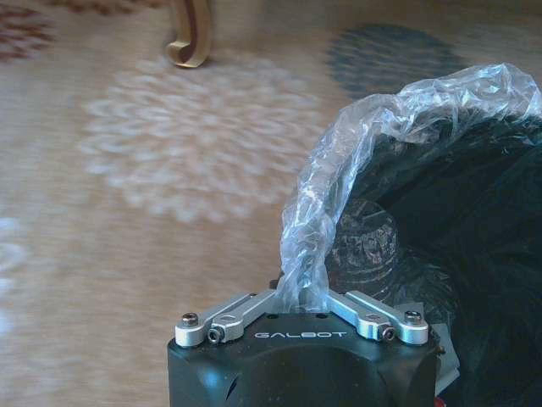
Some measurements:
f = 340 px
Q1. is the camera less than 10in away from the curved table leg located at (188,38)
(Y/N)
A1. N.

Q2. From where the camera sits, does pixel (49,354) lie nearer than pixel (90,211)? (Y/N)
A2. Y.

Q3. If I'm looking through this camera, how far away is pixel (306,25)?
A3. Close to 33.1in.

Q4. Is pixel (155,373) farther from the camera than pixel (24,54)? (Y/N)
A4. N.

